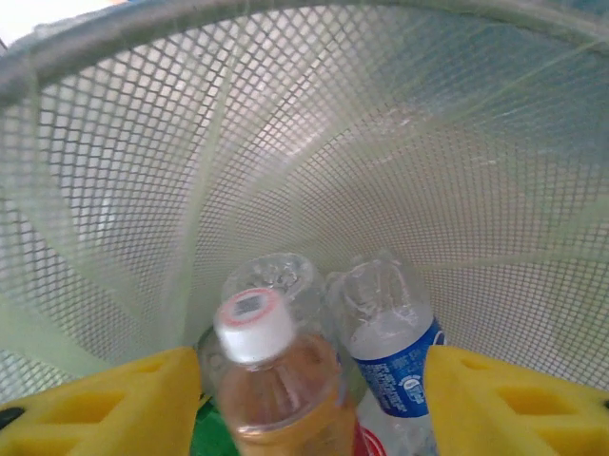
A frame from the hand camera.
<question>For the blue-labelled bottle at <395, 352> and the bin at <381, 142>, whose distance to the camera is larger?
(A) the blue-labelled bottle
(B) the bin</question>
<answer>A</answer>
<question>What's the depth of the spot at pixel <480, 47> in this frame?
(A) 21.8 cm
(B) 44.8 cm
(C) 5.2 cm
(D) 10.6 cm</question>
<answer>D</answer>
<question>Can you tell how far the spot at pixel <412, 34> is from the camera?
(A) 10.5 cm
(B) 6.4 cm</question>
<answer>A</answer>
<question>Need depth of the spot at pixel <212, 234> from the camera.
(A) 11.1 cm
(B) 16.5 cm</question>
<answer>B</answer>
<question>The spot at pixel <563, 275> — depth?
(A) 62.1 cm
(B) 25.5 cm
(C) 39.8 cm
(D) 16.4 cm</question>
<answer>D</answer>
<question>From this vantage point, how far off is the spot at pixel <415, 361>?
(A) 9.5 cm
(B) 20.5 cm
(C) 43.8 cm
(D) 93.9 cm</question>
<answer>B</answer>
<question>What's the as-the-crow-flies distance from the blue-labelled bottle at <395, 352> to the spot at pixel <563, 275>?
(A) 20.0 cm
(B) 9.1 cm
(C) 1.9 cm
(D) 4.2 cm</question>
<answer>B</answer>
